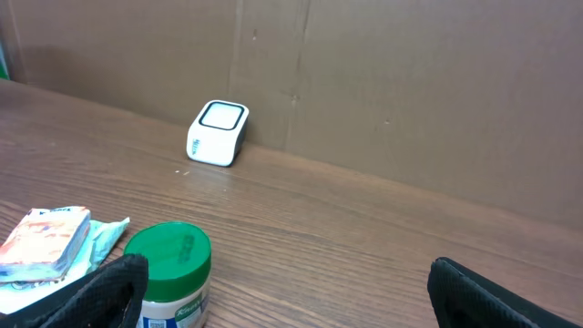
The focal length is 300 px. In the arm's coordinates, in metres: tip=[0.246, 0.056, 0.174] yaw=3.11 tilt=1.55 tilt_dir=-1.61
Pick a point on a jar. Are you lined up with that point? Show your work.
Jar: pixel (173, 242)
Going straight down, the gripper lands: below the image
Gap right in the image ≈ -0.079 m
Gap up in the image ≈ 0.117 m
Image right, in the arm's axes = (cos(yaw), sin(yaw)) = (cos(3.11), sin(3.11)) = (-1.000, 0.032)
Image up, in the arm's axes = (-sin(yaw), cos(yaw)) = (-0.032, -1.000)
Move = gap right × image right + gap up × image up = -0.079 × (-1.000, 0.032) + 0.117 × (-0.032, -1.000) = (0.075, -0.120) m
Target = tip + move = (0.246, 0.056) + (0.075, -0.120) = (0.321, -0.064) m
Distance to move = √(0.075² + (-0.120)²) = 0.142 m
Lined up (within 0.02 m)? 0.142 ≥ 0.02, so no
